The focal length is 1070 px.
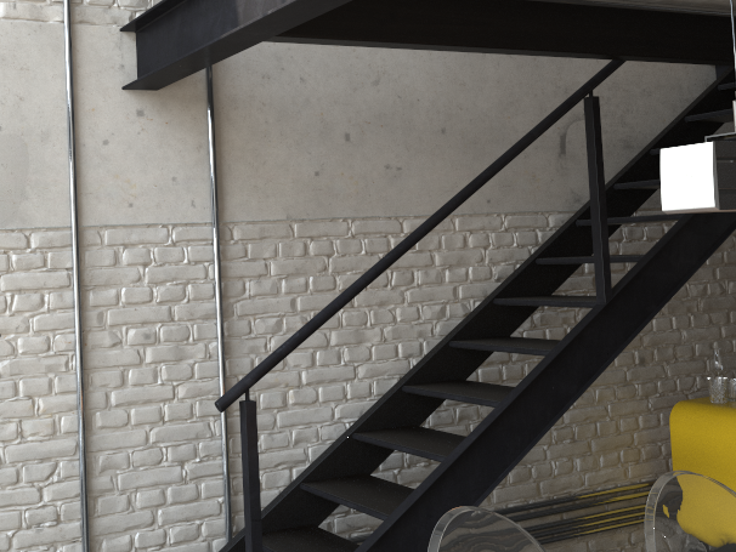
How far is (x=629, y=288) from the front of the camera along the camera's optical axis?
420cm

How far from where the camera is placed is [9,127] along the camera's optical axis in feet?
12.7

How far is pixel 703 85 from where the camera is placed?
572 cm

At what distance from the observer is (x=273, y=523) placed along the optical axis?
4.19 metres

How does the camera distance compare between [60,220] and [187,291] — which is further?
[187,291]

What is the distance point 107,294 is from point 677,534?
223 centimetres

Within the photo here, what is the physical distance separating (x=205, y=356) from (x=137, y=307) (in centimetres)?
34

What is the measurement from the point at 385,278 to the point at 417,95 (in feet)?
2.75

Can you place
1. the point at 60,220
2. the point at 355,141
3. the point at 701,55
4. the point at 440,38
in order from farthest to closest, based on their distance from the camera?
1. the point at 355,141
2. the point at 701,55
3. the point at 60,220
4. the point at 440,38

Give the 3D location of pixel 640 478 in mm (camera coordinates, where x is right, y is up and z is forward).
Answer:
(1331, -986, 5461)

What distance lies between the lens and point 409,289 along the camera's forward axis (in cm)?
479

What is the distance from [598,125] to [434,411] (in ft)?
4.93

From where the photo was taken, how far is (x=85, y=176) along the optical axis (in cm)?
403

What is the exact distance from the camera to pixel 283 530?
4.19 metres

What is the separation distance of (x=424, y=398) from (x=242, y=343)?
0.80m

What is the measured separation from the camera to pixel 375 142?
4690 mm

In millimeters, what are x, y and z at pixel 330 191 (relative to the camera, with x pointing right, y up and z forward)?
(-158, 363, 4573)

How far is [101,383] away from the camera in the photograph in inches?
160

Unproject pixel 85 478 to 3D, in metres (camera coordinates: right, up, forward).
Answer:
(-1.05, -0.75, 4.02)

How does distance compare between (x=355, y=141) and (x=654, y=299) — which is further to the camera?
(x=355, y=141)

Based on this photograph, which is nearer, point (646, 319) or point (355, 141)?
point (646, 319)

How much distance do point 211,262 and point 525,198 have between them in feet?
5.30

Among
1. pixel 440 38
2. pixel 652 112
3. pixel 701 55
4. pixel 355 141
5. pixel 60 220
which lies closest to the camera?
pixel 440 38
